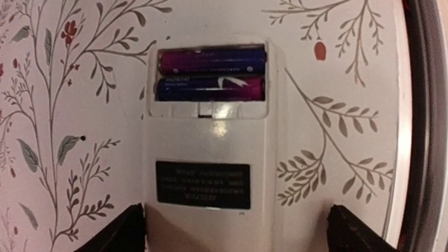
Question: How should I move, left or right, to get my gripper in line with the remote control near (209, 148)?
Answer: Left

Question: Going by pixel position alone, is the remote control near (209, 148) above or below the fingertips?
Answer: Above

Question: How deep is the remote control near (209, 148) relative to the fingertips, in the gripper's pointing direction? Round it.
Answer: 0.01 meters

